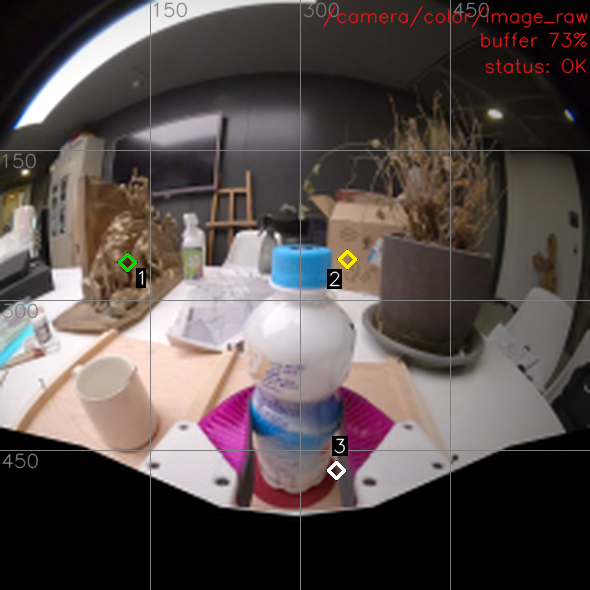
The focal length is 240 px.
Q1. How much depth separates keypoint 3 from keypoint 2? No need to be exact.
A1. About 52 cm

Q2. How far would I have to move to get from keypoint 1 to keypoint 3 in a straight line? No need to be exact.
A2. About 67 cm

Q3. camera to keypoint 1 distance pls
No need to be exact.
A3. About 54 cm

